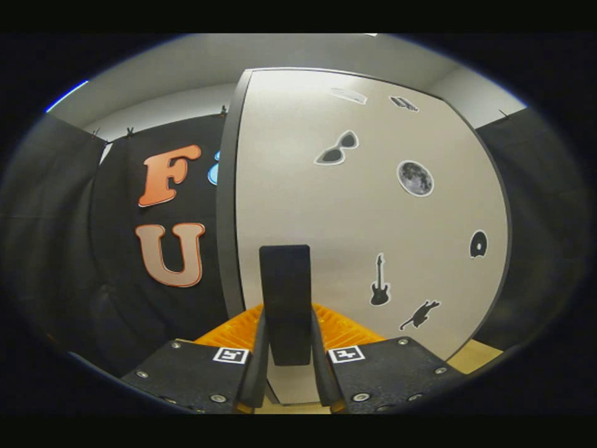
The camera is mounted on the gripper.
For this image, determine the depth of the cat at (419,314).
16.4 cm

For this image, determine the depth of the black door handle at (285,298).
12.2 cm

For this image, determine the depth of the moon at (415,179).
17.4 cm

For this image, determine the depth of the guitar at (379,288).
16.0 cm

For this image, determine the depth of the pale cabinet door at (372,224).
16.3 cm

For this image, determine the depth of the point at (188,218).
65.5 cm

